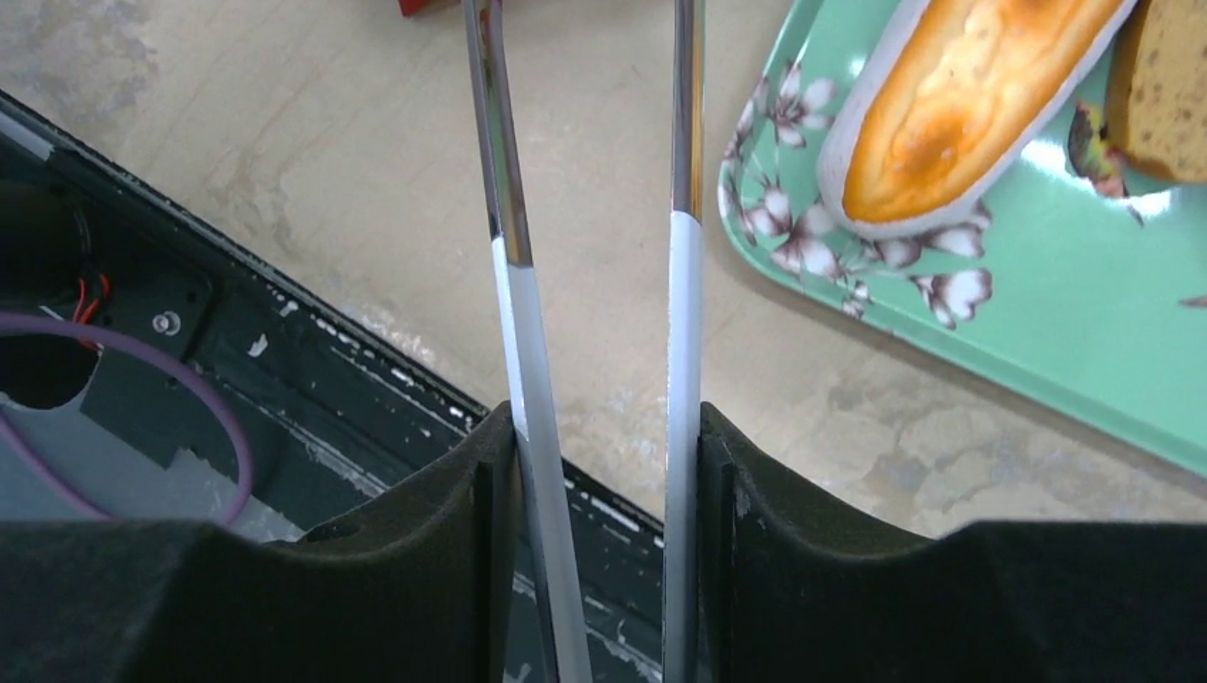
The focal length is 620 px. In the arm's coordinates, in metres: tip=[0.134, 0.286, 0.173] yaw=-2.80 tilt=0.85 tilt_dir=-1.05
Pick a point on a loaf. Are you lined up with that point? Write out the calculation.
Loaf: pixel (978, 64)
Going straight down, the gripper lands at: (674, 361)
Gap right in the image ≈ 0.119 m
Gap up in the image ≈ 0.118 m
Image right, in the arm's axes = (cos(yaw), sin(yaw)) = (cos(-2.80), sin(-2.80)) = (-0.942, -0.335)
Image up, in the arm's axes = (-sin(yaw), cos(yaw)) = (0.335, -0.942)
Move = gap right × image right + gap up × image up = 0.119 × (-0.942, -0.335) + 0.118 × (0.335, -0.942) = (-0.073, -0.151) m
New position = tip + move = (0.134, 0.286) + (-0.073, -0.151) = (0.061, 0.135) m
Length of the move = √((-0.073)² + (-0.151)²) = 0.168 m
Lined up (within 0.02 m)? 0.168 ≥ 0.02, so no
